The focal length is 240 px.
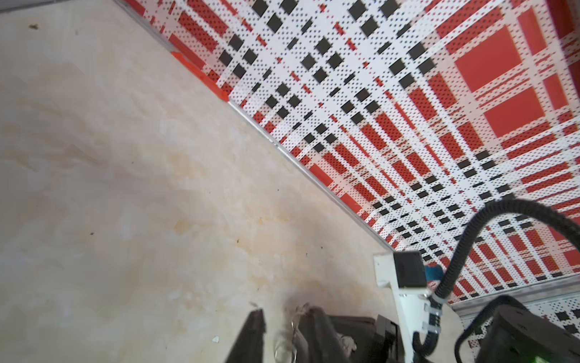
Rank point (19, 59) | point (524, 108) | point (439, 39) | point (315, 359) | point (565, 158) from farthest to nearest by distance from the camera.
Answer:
1. point (565, 158)
2. point (524, 108)
3. point (439, 39)
4. point (19, 59)
5. point (315, 359)

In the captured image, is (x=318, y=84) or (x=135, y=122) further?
(x=318, y=84)

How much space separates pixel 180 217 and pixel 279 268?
0.481ft

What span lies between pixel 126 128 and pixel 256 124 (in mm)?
262

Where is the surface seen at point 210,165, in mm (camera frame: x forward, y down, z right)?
(333, -21, -110)

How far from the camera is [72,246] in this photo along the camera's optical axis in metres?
0.188

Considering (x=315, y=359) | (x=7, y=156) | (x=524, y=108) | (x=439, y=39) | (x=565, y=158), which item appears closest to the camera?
(x=315, y=359)

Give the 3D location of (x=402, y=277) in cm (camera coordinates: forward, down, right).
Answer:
(23.7, 8.8, 10.9)

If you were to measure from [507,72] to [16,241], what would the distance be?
62.5 cm

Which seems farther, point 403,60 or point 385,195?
point 385,195

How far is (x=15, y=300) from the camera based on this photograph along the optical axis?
0.155 m

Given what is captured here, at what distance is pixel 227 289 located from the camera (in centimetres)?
26.3

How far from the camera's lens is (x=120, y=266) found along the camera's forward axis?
20.5cm

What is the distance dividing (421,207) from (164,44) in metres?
0.642

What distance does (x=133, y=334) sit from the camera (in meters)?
0.189

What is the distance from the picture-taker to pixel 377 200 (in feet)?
2.049

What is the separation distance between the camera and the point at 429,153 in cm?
51.6

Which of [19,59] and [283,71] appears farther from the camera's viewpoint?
[283,71]

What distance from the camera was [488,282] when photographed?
28.94 inches

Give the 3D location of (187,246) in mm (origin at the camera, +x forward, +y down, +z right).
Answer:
(255, 65, -109)

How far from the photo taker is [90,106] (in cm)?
25.4

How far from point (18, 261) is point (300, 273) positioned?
29.1 centimetres

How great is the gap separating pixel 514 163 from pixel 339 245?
1.273ft
